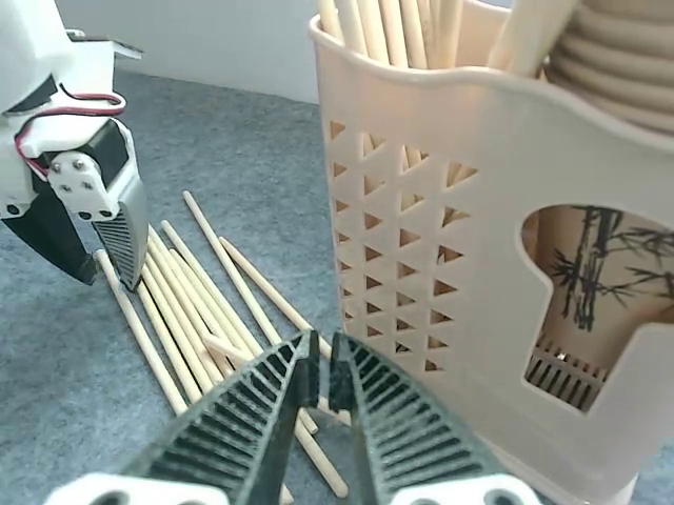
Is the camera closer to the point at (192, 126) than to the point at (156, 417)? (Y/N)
N
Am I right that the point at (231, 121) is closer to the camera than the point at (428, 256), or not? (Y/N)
N
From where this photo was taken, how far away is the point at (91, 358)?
It's about 24.5 cm away.
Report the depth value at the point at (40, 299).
The camera is 27.8 cm from the point at (40, 299).
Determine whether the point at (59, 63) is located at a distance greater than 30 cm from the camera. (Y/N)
N
